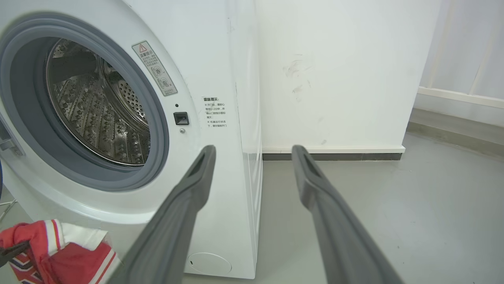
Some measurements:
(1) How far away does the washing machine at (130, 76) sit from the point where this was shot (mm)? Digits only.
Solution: 290
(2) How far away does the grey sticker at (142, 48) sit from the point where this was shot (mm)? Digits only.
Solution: 272
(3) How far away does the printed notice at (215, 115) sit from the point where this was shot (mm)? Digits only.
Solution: 289
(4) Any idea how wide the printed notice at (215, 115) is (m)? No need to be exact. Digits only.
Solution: 0.03
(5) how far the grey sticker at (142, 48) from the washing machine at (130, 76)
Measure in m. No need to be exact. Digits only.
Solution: 0.05
